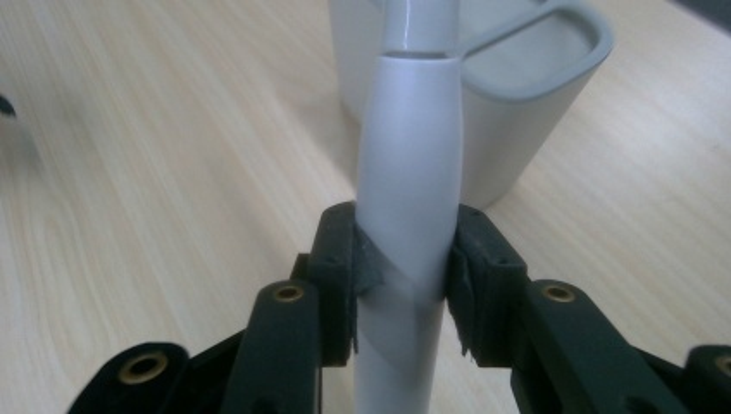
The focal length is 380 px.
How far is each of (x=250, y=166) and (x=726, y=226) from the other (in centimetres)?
31.9

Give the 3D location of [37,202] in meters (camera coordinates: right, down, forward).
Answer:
(-0.220, -0.003, 0.249)

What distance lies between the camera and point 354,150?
10.56 inches

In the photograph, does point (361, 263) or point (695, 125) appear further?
point (695, 125)

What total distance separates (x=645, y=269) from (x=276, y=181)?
24.2cm

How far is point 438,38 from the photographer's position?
0.075 m

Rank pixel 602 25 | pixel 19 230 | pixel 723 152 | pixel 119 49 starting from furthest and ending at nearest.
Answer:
pixel 119 49, pixel 723 152, pixel 19 230, pixel 602 25

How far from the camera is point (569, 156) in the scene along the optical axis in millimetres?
267

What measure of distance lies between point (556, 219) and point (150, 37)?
0.355 m

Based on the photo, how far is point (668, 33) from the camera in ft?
1.067

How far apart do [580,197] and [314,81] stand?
0.698ft

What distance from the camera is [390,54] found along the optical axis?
77mm

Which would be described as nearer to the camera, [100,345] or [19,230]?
[100,345]

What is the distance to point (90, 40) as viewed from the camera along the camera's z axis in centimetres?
31.9

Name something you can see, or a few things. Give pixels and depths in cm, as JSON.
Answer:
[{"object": "white brush-like handle", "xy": [407, 188], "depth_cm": 8.0}, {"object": "light grey bin", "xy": [552, 85], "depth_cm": 14.3}]

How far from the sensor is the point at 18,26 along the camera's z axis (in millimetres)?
327

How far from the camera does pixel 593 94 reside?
293mm

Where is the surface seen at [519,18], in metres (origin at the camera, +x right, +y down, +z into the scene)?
(0.068, -0.082, 0.162)
